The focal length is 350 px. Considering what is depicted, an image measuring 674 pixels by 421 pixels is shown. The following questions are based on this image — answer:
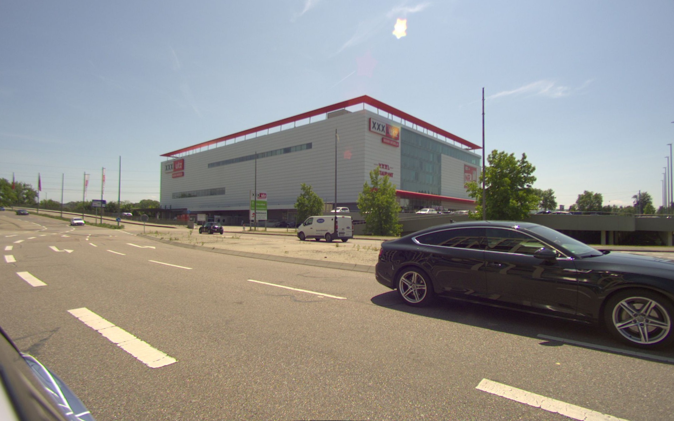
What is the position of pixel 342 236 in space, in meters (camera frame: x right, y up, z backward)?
(0.76, -1.86, -24.53)

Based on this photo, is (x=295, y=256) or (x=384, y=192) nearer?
(x=295, y=256)

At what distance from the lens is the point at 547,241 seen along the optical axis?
461cm

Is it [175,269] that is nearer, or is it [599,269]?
[599,269]

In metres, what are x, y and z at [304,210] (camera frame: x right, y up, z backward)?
(-3.75, -0.20, -48.60)

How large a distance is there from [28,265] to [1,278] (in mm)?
2530

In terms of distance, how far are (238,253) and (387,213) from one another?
28040 mm

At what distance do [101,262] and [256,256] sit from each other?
5103 millimetres

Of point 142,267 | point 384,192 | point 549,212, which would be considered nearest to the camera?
point 142,267

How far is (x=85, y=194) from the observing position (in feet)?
259

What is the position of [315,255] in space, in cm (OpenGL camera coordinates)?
(-57, -160, -1255)

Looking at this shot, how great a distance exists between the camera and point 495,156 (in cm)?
3092

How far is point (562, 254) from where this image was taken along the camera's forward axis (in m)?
4.31

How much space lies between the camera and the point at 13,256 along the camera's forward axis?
13.6 m

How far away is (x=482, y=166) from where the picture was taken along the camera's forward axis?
30197 mm

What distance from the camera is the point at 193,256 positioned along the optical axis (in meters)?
13.9

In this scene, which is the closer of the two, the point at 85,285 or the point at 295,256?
the point at 85,285

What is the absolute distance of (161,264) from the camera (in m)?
11.3

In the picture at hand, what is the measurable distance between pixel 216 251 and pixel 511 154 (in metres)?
26.3

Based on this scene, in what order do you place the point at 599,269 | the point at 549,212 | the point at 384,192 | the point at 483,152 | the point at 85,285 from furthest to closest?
the point at 384,192 → the point at 549,212 → the point at 483,152 → the point at 85,285 → the point at 599,269

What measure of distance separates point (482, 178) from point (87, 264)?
29.4m

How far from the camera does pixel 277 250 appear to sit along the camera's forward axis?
584 inches

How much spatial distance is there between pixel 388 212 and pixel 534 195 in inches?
549
